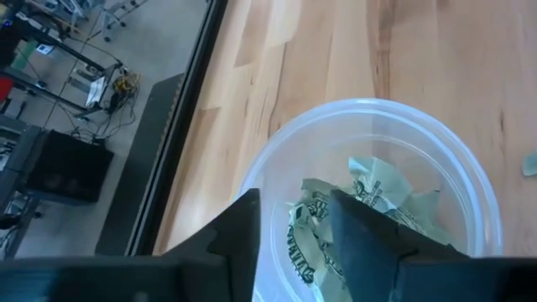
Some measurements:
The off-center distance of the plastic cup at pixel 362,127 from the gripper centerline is 3.2 centimeters right.
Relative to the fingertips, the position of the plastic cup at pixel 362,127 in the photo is higher.
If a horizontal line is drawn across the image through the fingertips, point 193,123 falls above it.
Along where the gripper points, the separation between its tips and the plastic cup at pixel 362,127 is 2.5 centimeters.
